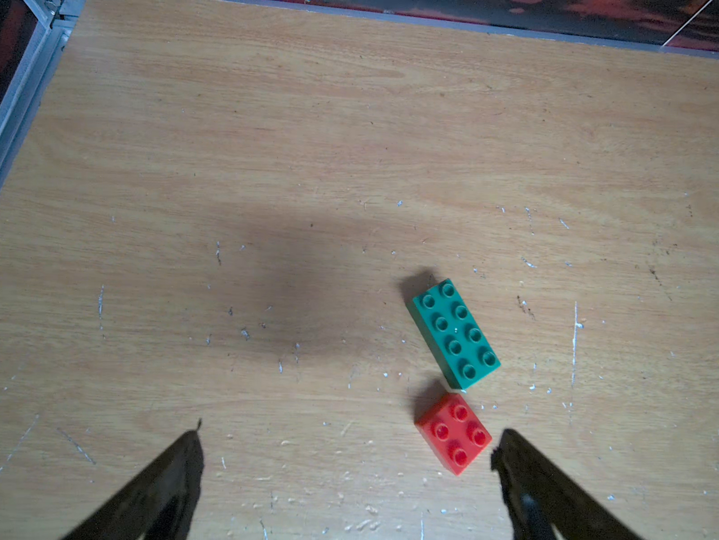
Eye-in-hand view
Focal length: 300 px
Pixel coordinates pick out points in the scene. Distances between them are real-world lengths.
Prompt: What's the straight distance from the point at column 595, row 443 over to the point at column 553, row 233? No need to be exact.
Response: 149 mm

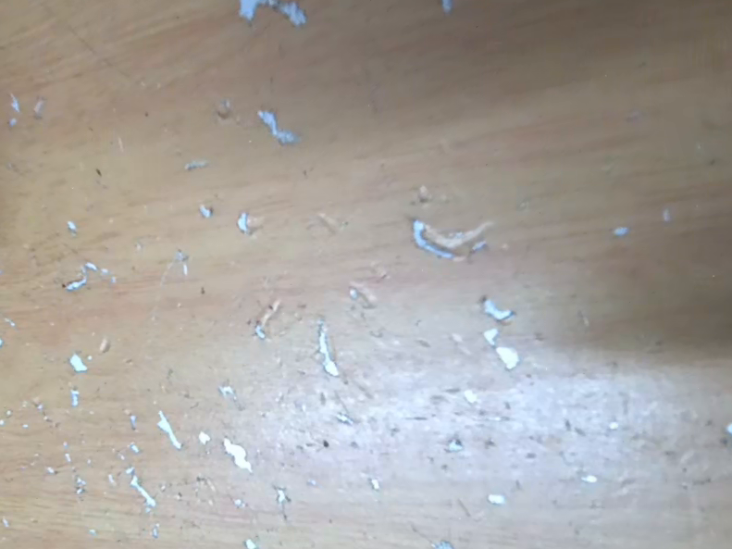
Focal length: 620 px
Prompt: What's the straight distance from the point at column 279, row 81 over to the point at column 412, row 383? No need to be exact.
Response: 73 mm

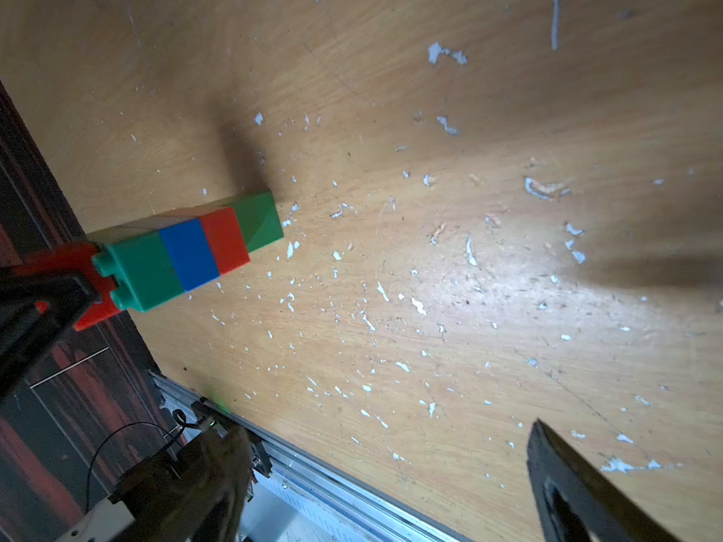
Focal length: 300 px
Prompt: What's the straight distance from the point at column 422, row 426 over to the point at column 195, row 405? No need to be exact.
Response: 470 mm

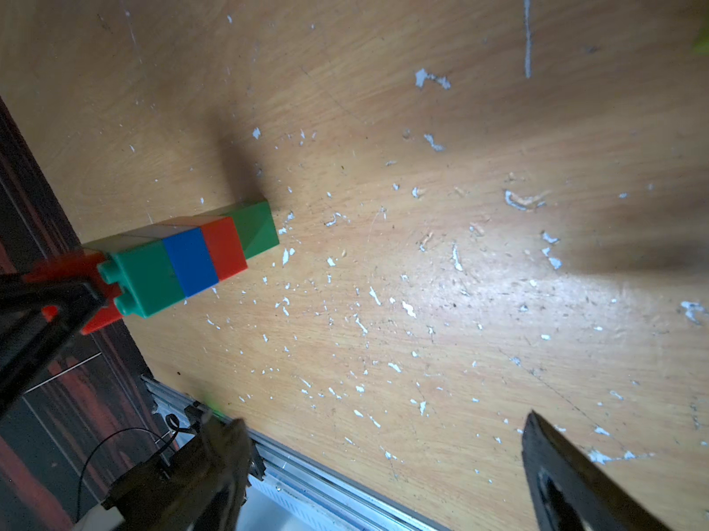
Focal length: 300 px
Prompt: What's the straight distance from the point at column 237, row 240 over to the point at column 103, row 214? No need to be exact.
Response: 372 mm

